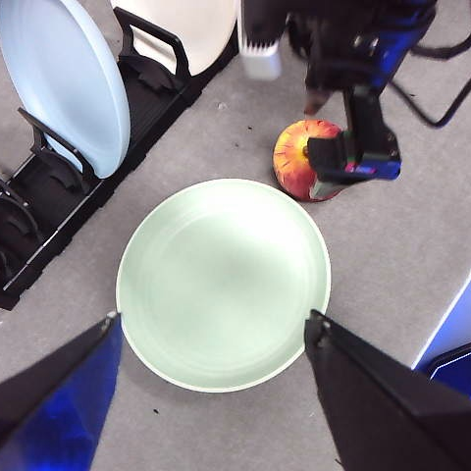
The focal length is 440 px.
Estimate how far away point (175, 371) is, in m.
0.395
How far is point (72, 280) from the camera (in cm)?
47.7
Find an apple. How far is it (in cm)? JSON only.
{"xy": [290, 163], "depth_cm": 39.6}
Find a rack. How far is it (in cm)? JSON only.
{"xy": [41, 187], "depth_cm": 52.6}
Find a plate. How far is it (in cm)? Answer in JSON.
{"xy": [224, 283], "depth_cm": 43.0}
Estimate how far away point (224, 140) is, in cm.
49.6
